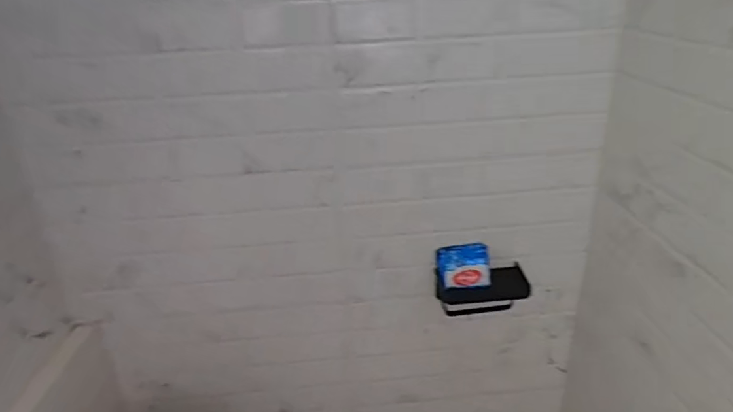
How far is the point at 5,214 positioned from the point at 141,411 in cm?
49.0

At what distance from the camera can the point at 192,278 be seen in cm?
108.6

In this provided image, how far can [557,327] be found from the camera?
1155mm

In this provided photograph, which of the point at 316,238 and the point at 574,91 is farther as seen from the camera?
the point at 316,238

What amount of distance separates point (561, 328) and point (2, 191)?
44.52 inches

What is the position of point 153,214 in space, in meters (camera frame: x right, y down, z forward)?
(-0.415, 0.016, 0.997)

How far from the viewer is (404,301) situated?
108.6 cm

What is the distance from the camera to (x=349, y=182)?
0.968m

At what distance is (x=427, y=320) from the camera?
108.6 centimetres

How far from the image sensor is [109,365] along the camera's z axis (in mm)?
1021

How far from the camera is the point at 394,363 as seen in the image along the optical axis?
3.805 feet

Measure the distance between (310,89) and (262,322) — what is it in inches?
22.15

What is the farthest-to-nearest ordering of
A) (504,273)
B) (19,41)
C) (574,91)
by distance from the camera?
(504,273) > (574,91) > (19,41)

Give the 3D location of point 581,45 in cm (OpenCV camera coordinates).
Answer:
(37.0, -27.7, 88.2)

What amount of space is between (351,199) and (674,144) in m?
0.539

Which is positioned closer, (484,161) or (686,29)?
(686,29)

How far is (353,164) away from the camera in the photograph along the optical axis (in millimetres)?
954

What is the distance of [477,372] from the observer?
3.975ft

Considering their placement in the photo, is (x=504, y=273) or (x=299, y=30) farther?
(x=504, y=273)

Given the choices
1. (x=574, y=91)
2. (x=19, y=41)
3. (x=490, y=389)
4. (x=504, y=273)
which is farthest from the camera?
(x=490, y=389)

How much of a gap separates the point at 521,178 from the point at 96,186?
2.624ft

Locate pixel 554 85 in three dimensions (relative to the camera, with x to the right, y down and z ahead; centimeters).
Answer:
(33.9, -21.7, 92.2)

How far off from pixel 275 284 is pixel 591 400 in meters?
0.737
